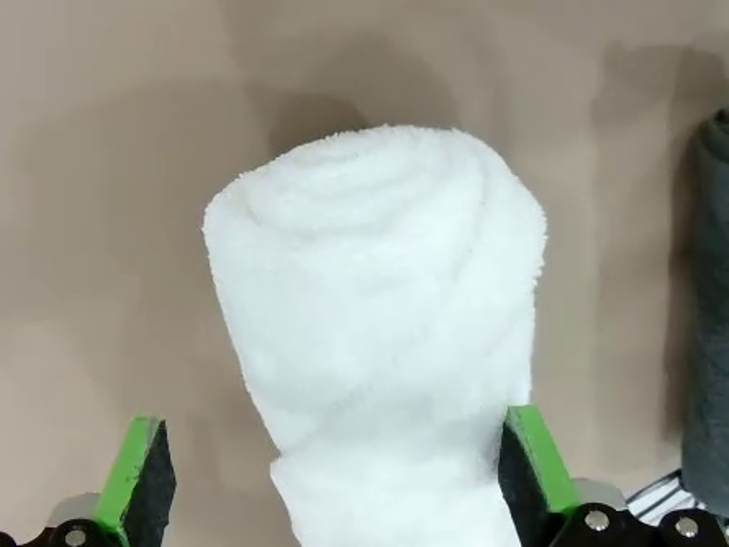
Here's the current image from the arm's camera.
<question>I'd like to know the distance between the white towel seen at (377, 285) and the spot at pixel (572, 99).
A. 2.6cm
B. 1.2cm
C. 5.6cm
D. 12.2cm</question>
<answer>D</answer>
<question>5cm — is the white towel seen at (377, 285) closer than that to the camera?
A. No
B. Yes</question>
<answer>A</answer>
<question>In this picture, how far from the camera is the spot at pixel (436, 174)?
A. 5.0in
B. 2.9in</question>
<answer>A</answer>
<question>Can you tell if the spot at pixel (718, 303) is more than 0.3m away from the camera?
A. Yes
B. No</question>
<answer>B</answer>
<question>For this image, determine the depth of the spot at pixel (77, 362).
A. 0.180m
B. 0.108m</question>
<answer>A</answer>
